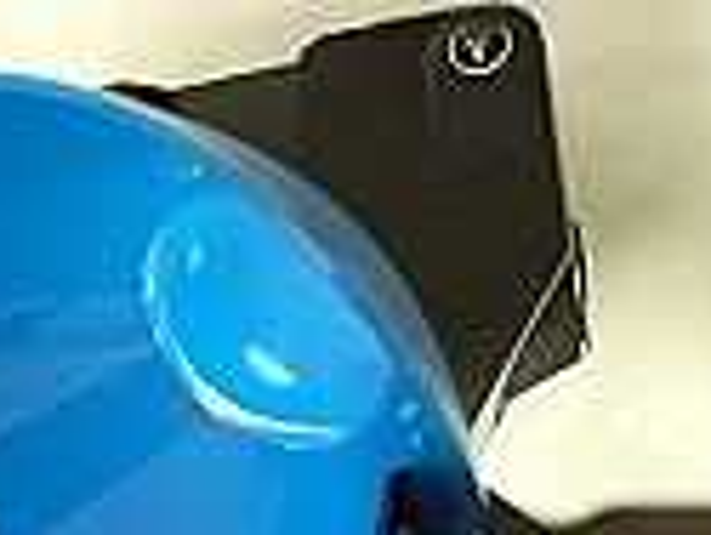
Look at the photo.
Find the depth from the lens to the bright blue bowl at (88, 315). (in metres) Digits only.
0.181
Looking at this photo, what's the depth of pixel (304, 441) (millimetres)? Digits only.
183
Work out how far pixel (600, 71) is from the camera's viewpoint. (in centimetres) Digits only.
66.4
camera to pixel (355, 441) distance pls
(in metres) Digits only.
0.173
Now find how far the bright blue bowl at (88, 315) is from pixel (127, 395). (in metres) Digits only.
0.032
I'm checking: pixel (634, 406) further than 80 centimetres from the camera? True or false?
False.
